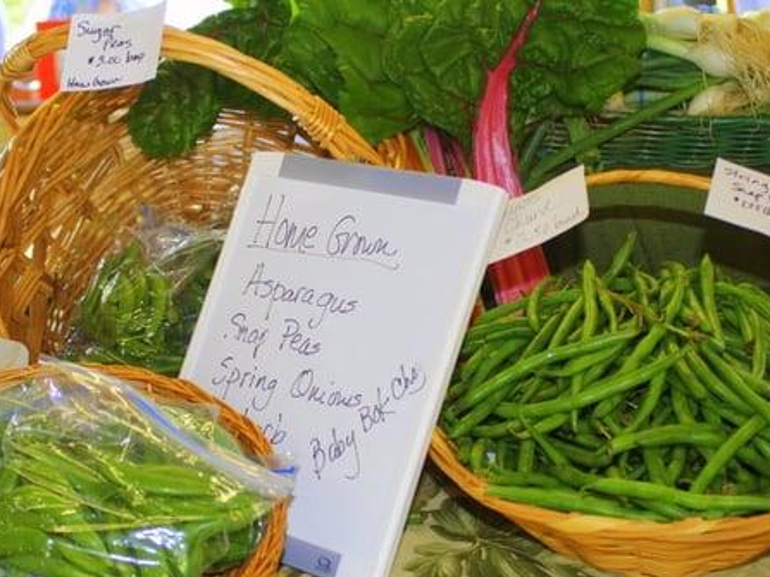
<question>Estimate the camera's range to the white price card at 345,340.</question>
<answer>44.5 in.</answer>
<question>depth from camera for the wicker basket at 111,179</question>
<answer>54.1 in.</answer>
<question>When you look at this photo, can you tell me which of the two, the plastic bag of peas at 145,298 or the green bean pile at 648,397, is positioned farther away from the camera that took it?</question>
<answer>The plastic bag of peas.</answer>
<question>The plastic bag of peas at 145,298 and the green bean at 684,496: distance?</question>
<answer>18.6 in.</answer>
